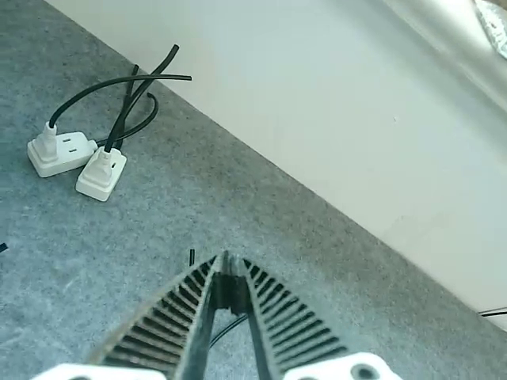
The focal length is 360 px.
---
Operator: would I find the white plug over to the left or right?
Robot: left
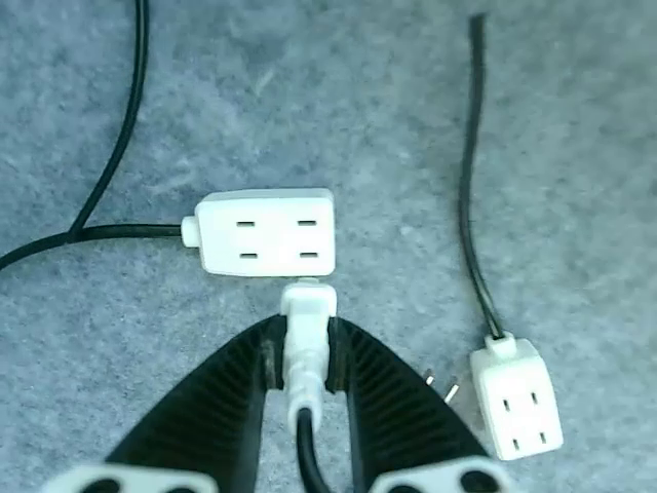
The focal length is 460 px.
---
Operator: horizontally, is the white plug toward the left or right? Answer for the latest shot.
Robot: right
